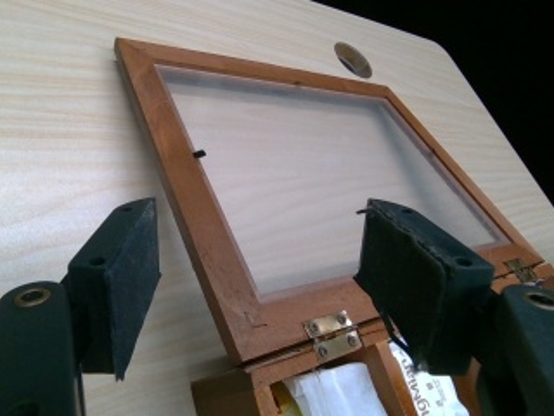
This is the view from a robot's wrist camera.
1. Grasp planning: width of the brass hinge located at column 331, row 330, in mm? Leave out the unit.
15
